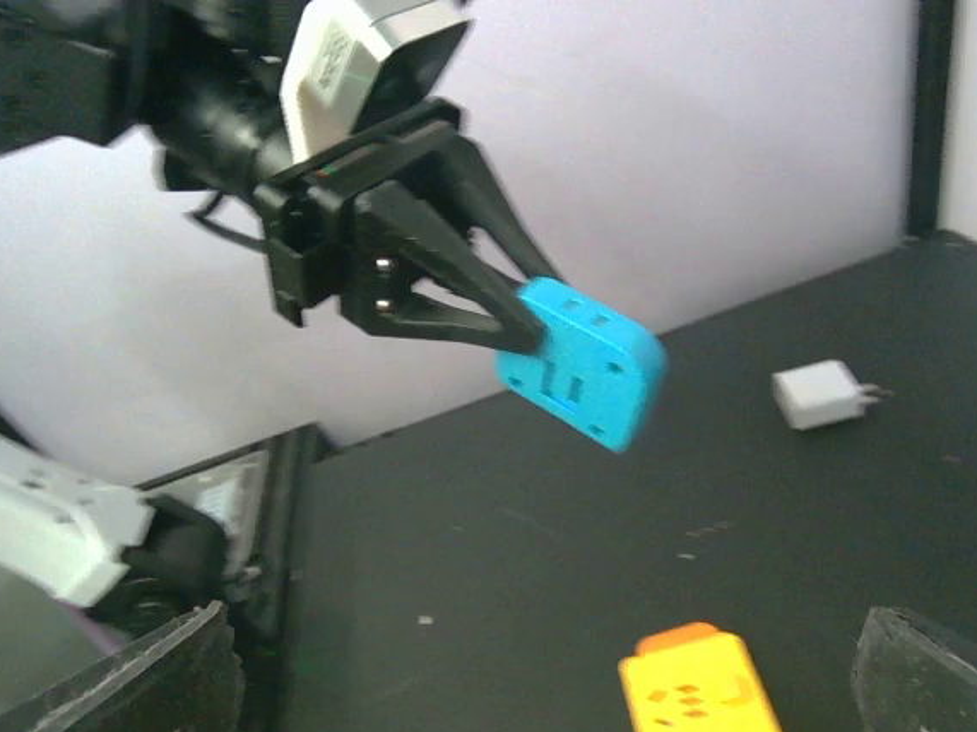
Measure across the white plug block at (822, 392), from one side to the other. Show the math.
Physical size: about 5.1 cm
Edges: (816, 365), (830, 423)
Apparent size = sqrt((830 - 816)^2 + (423 - 365)^2) = 60 px
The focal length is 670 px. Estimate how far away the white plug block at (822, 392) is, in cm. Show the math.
Distance = focal length * physical size / apparent size = 670 * 5.1 / 60 = 56.9 cm
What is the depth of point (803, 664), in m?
0.399
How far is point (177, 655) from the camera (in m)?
0.080
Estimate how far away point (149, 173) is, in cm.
59.4
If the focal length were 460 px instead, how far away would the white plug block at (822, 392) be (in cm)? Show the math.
Distance = focal length * physical size / apparent size = 460 * 5.1 / 60 = 39.1 cm
